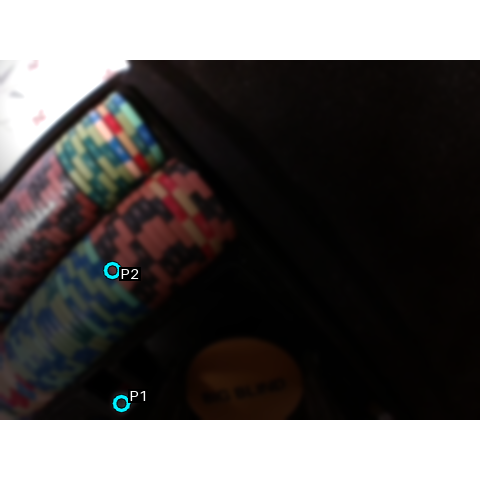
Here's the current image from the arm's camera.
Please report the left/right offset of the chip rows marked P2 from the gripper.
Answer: 42 mm left
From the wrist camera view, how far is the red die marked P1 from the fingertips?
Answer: 61 mm
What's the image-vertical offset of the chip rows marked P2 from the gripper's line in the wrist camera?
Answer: 46 mm up
